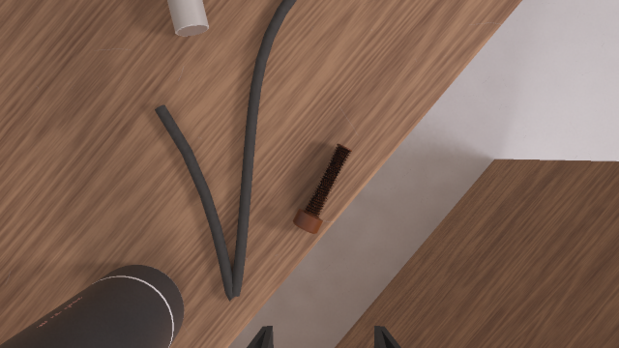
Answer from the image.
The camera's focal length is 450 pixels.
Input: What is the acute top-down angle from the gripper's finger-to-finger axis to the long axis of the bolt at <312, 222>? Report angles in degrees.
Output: 63
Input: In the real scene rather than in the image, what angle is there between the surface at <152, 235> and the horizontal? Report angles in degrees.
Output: 0
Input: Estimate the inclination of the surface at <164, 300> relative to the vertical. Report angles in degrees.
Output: 0
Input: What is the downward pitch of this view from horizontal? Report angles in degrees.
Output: 86
